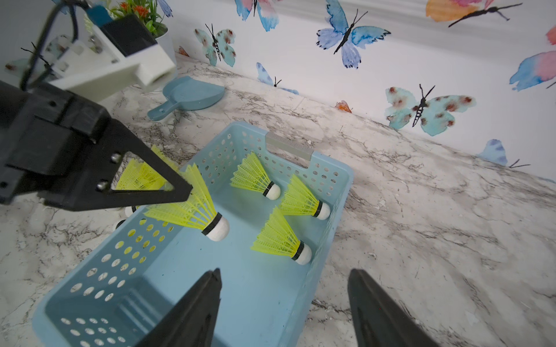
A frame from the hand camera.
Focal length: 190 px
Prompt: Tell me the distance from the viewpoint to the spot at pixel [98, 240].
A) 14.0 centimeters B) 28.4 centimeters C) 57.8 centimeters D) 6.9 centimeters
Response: B)

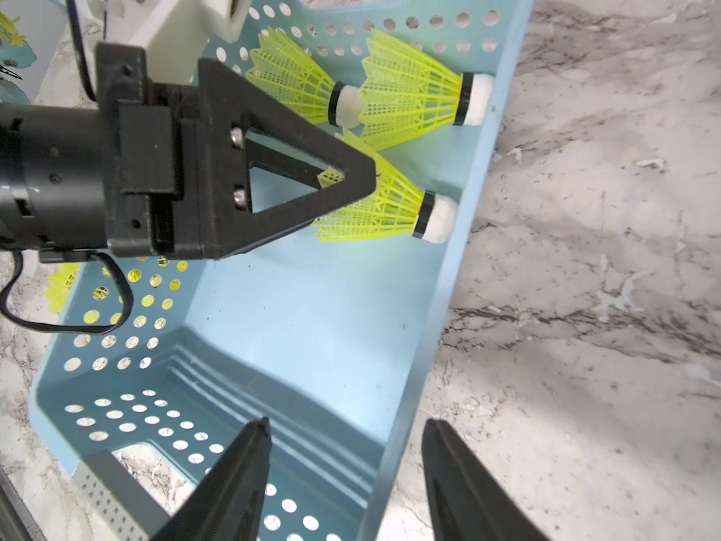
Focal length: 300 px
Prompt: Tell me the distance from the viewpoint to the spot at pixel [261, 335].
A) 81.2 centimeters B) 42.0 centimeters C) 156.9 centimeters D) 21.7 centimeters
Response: D)

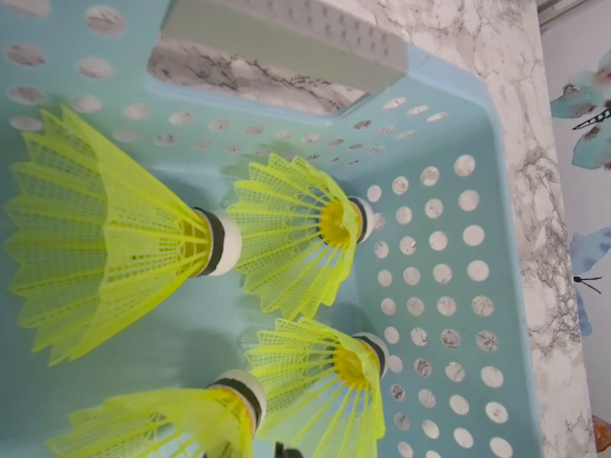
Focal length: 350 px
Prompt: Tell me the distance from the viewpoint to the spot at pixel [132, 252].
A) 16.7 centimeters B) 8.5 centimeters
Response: B)

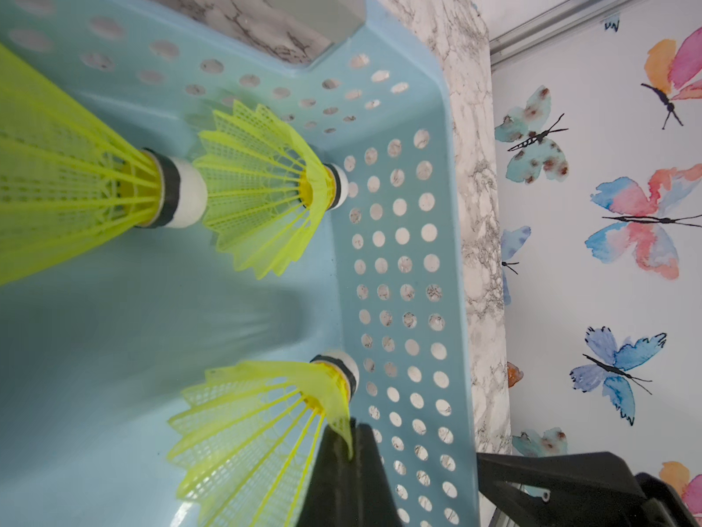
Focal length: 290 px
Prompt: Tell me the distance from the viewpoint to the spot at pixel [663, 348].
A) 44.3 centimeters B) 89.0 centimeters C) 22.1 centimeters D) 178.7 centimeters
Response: A)

